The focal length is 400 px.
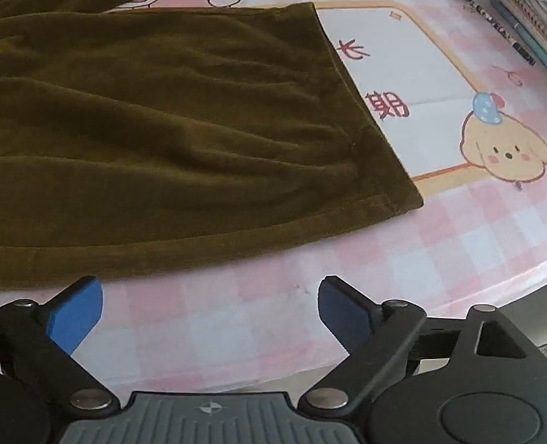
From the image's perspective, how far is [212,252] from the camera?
192 mm

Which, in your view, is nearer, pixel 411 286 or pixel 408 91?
pixel 411 286

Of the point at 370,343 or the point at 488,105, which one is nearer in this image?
the point at 370,343

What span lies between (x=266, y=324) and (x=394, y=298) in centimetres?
6.7

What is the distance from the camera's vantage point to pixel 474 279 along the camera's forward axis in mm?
207

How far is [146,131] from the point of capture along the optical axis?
211mm

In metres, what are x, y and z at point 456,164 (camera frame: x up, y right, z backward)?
(0.035, 0.124, -0.248)

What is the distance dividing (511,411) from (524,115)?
32.0 centimetres

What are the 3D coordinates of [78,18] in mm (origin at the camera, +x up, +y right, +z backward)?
(153, -143, -249)

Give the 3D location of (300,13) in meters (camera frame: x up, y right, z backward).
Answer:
(0.162, 0.026, -0.286)

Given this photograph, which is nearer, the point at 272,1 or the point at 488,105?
the point at 488,105

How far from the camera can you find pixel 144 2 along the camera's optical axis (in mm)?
305

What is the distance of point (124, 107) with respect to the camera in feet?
0.701

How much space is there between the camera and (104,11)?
0.958 ft

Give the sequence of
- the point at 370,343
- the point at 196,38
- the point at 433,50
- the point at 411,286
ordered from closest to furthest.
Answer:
the point at 370,343
the point at 411,286
the point at 196,38
the point at 433,50

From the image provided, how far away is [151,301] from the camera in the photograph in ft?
0.589

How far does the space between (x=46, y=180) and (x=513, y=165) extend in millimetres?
307

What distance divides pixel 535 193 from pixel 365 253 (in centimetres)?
15.3

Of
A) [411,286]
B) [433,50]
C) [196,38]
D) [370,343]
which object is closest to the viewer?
[370,343]

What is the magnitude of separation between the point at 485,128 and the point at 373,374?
26.8 cm

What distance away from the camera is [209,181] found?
205 mm

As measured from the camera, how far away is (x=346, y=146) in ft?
0.767

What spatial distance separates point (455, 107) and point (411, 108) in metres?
0.043
